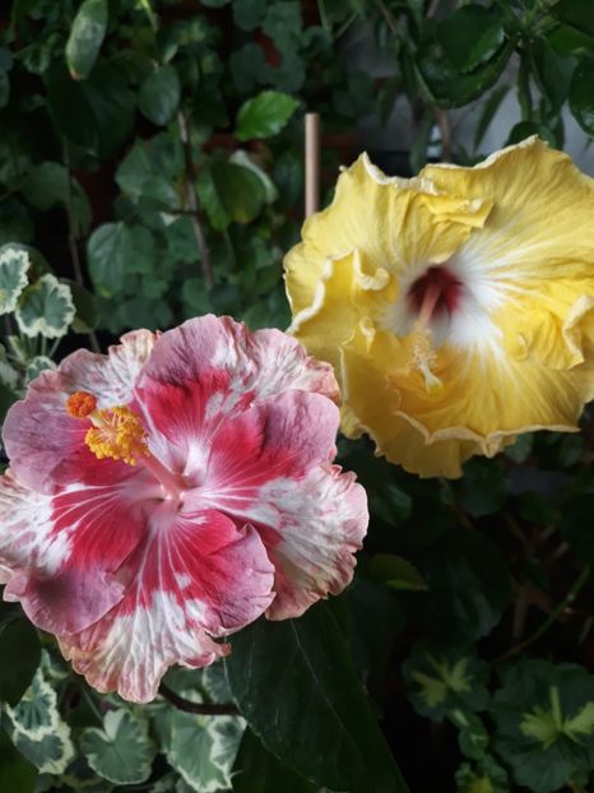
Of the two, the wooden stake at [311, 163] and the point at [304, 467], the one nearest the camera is the point at [304, 467].
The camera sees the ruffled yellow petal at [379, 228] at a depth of 51.2 cm.
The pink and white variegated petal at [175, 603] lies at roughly 46.8 cm from the camera.
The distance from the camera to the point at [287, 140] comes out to 87.4 cm.
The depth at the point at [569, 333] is 51.2 cm.
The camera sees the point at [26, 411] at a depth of 51.0 cm.
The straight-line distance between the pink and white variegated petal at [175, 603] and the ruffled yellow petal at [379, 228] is 17.9 cm.
